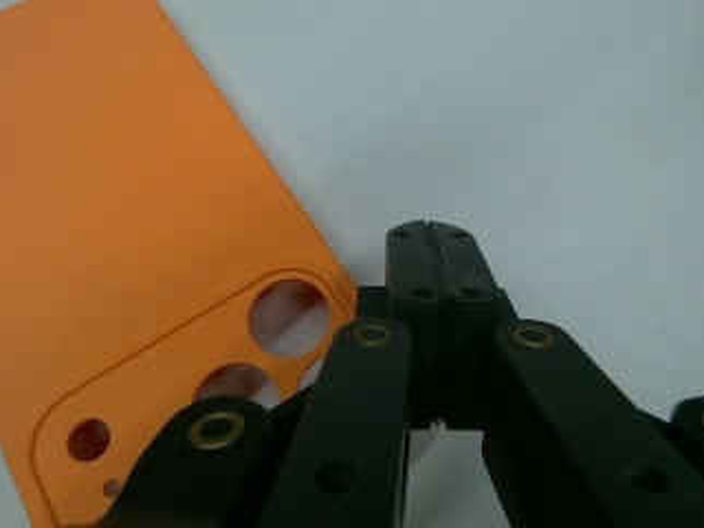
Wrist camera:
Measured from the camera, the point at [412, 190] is 130 mm away.
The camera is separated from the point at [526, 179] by 130 mm.
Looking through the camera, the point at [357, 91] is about 142 mm away.
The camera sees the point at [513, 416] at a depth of 65 mm.
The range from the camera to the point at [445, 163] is 133 mm.
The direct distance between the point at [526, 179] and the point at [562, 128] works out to 22 mm.
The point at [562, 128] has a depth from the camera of 137 mm.
